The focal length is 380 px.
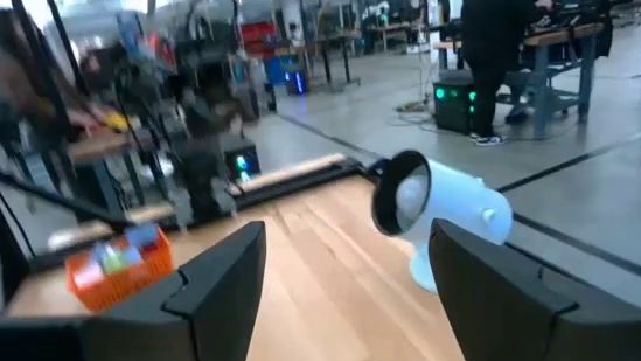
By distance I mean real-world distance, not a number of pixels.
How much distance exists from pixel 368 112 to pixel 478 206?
4.594 metres

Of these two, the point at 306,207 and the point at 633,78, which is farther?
the point at 633,78

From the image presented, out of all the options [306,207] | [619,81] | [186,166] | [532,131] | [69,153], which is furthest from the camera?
[619,81]

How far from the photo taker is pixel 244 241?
9.0cm

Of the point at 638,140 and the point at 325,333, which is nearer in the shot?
the point at 325,333

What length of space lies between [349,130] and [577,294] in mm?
4316

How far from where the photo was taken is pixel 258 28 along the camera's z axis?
217.95 inches

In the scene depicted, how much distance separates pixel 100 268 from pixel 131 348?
2.056ft

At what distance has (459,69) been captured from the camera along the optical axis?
3.928m

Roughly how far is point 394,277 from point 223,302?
502 mm

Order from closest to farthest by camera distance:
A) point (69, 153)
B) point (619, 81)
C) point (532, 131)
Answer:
point (69, 153) < point (532, 131) < point (619, 81)

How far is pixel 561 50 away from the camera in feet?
10.331

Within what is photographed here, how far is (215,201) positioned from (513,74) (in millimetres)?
3255

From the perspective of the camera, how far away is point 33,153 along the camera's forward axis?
1.927 meters

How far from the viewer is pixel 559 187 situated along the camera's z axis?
2.446 metres

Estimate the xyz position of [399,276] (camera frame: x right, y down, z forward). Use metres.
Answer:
(0.112, 0.136, 0.543)

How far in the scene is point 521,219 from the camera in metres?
2.197

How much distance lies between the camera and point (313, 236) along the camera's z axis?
686mm

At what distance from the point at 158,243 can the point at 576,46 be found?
12.324 feet

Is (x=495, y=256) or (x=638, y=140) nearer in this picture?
(x=495, y=256)

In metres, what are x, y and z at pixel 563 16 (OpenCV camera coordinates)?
(1.998, -1.345, 3.091)

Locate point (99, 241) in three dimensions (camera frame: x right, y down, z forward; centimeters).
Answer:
(-45.1, 12.4, 76.8)

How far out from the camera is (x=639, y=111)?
347.3cm
